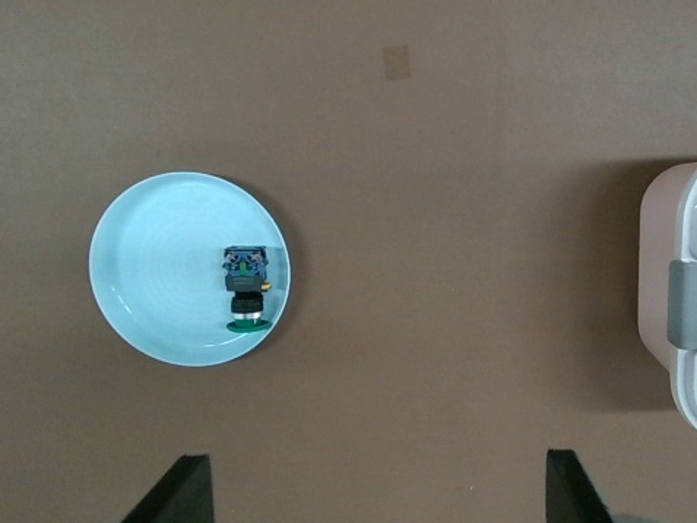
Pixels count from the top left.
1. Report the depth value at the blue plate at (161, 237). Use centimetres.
From the viewpoint of this photo, the blue plate at (161, 237) is 53.2 cm away.
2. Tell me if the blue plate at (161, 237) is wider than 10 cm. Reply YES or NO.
YES
